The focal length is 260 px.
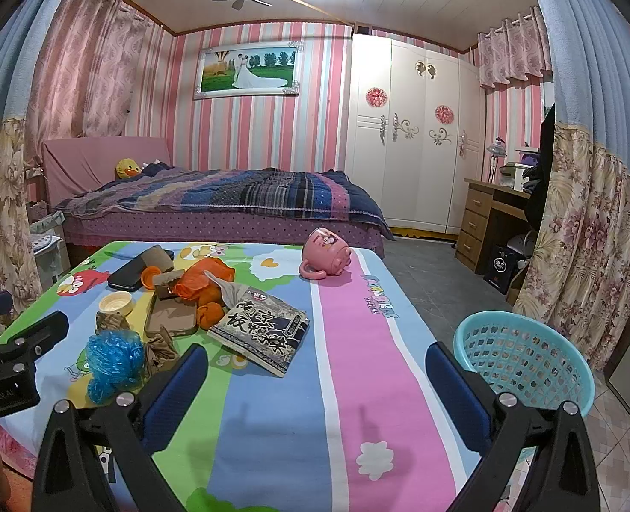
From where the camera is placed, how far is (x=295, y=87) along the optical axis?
8.777 ft

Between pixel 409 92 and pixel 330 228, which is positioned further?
pixel 409 92

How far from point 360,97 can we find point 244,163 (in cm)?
158.0

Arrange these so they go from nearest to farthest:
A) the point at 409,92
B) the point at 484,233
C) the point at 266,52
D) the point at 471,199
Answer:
the point at 484,233
the point at 471,199
the point at 409,92
the point at 266,52

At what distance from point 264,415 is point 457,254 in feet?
7.86

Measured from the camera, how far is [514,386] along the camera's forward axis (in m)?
0.34

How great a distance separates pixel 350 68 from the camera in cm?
227.6

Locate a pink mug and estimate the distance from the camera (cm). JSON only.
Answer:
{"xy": [326, 253], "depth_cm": 47.1}

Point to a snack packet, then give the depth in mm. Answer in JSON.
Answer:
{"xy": [261, 332], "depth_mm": 289}

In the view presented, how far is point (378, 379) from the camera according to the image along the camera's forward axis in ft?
0.85

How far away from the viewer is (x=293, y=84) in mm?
2666

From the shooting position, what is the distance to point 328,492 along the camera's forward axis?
0.14m

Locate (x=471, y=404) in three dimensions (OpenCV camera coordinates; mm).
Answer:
(51, 48, 65)

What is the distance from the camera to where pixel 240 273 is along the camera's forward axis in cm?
47.4

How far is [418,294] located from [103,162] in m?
2.76

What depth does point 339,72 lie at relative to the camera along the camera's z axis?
2.62 m

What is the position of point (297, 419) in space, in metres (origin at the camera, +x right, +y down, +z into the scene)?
(-0.016, 0.149, 0.206)

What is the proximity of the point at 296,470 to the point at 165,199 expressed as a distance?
1423 millimetres

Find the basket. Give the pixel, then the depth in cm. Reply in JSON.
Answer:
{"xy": [524, 358], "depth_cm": 33.3}

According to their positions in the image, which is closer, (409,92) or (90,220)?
(90,220)
